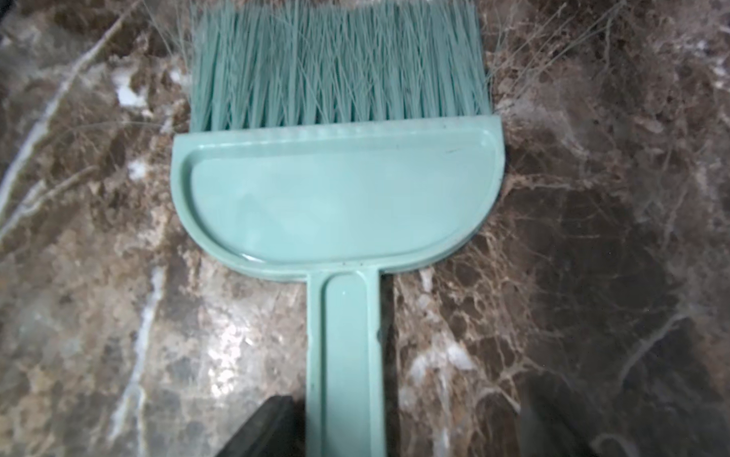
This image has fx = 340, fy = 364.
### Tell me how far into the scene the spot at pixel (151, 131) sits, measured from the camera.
5.8 in

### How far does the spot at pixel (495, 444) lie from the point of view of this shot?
3.7 in

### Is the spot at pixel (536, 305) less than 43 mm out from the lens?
nope

